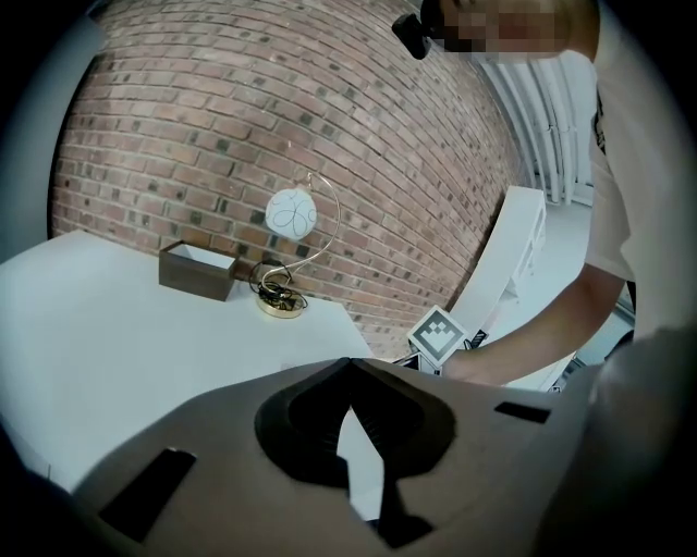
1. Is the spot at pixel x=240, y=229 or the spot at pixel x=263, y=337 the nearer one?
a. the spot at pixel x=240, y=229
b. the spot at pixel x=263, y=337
b
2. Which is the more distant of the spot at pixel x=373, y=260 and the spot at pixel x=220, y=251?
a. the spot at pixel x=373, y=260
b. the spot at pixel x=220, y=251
a
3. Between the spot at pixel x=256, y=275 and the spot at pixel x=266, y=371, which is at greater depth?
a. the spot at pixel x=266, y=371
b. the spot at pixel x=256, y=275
b
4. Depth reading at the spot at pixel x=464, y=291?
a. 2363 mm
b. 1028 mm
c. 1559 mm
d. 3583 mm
b
